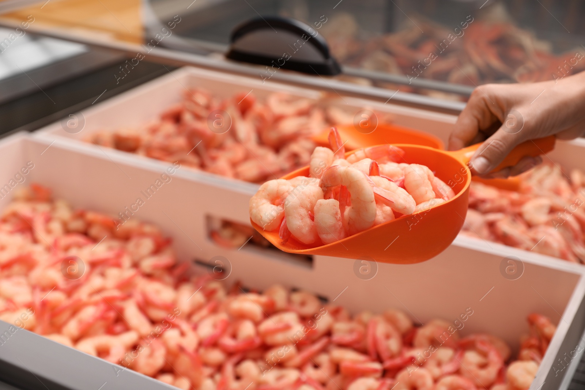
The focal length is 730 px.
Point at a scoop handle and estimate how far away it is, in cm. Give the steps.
Location: (515, 152)
Endpoints: (456, 158), (554, 146)
Apparent size = √((554 − 456)² + (158 − 146)²) = 99 px
True size ≈ 9.1 cm
Depth = focal length × true size ÷ apparent size = 730 × 9.1 ÷ 99 = 67.1 cm
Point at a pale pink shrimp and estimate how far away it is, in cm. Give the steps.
Location: (357, 194)
Endpoints: (336, 165), (368, 227)
Apparent size = √((368 − 336)² + (227 − 165)²) = 70 px
True size ≈ 5.3 cm
Depth = focal length × true size ÷ apparent size = 730 × 5.3 ÷ 70 = 55.3 cm
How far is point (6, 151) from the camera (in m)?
0.929
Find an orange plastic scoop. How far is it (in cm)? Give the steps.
Location: (419, 224)
Endpoints: (283, 250), (552, 145)
Apparent size = √((552 − 283)² + (250 − 145)²) = 289 px
True size ≈ 23.5 cm
Depth = focal length × true size ÷ apparent size = 730 × 23.5 ÷ 289 = 59.4 cm
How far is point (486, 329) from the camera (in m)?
0.758
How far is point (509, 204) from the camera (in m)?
0.859
